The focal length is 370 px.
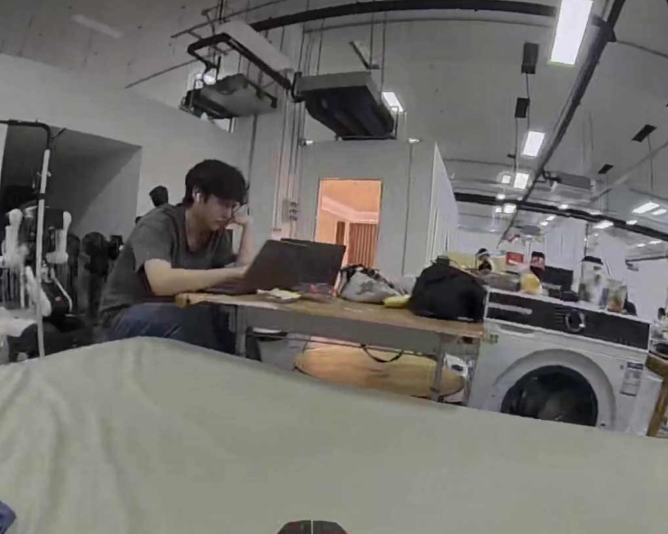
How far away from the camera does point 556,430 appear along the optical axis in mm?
700

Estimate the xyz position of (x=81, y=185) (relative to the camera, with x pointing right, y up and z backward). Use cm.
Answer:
(-366.3, 142.9, -475.4)

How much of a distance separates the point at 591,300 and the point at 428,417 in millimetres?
790

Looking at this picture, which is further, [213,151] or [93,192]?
[213,151]

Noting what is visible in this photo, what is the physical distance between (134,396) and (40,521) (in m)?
0.385

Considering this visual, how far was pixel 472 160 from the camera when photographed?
23.943 feet

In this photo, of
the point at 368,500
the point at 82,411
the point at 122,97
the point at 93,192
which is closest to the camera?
the point at 368,500

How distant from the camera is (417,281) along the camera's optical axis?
48.24 inches

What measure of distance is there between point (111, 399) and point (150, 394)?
0.273ft

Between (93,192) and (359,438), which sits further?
(93,192)

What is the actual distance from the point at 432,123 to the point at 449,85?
2.929 ft

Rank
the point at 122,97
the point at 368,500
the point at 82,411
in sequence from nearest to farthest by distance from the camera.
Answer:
the point at 368,500 → the point at 82,411 → the point at 122,97

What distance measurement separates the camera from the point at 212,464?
1.427 feet

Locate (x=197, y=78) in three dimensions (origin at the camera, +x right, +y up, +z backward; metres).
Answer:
(-2.021, 3.062, -5.289)

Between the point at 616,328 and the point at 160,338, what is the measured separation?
1.478m

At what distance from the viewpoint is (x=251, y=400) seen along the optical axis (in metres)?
0.703

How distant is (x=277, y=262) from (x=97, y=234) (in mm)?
4114

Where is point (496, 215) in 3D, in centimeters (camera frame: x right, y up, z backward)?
(332.7, 119.5, -740.0)

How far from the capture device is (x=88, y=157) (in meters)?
4.555

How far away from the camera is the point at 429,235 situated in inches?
240.51

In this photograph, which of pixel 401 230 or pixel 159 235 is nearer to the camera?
pixel 159 235

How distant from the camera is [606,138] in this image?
6.448 m

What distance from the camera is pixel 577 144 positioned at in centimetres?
675.6
